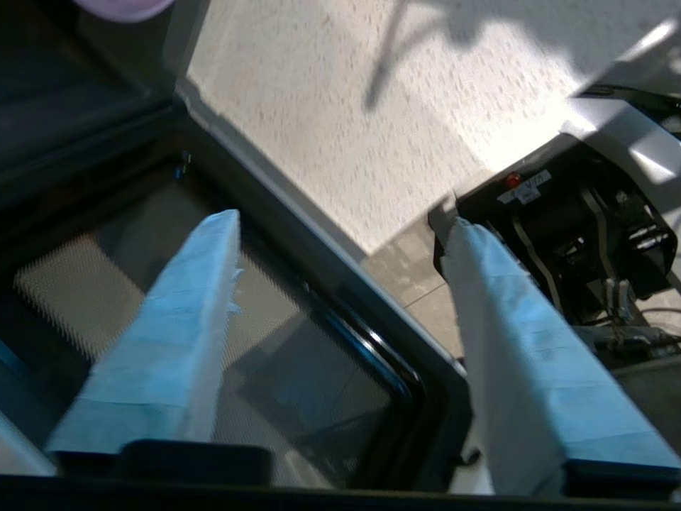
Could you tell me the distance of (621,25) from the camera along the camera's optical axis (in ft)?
0.86

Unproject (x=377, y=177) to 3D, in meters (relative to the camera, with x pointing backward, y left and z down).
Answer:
(-0.376, -0.029, -0.063)

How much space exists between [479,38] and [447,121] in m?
0.06

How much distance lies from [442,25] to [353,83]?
0.07 m

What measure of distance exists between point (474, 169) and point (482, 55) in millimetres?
77

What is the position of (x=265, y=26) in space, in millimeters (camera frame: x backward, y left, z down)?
(-346, 58, -176)

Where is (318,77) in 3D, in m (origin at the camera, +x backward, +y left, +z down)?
(-0.350, 0.017, -0.136)

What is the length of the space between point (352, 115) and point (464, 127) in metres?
0.08

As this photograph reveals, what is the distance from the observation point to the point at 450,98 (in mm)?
320

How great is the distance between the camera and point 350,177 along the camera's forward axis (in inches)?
15.19

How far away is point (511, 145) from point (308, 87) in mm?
156

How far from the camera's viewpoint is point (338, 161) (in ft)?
1.25

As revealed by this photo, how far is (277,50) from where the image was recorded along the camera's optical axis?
0.35m

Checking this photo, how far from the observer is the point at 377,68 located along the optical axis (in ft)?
1.08

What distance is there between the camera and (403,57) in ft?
1.04

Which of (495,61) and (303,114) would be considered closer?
(495,61)

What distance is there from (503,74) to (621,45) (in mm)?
62

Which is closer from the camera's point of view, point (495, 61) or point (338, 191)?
point (495, 61)

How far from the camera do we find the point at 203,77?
1.289 feet

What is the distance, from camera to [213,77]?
389 millimetres
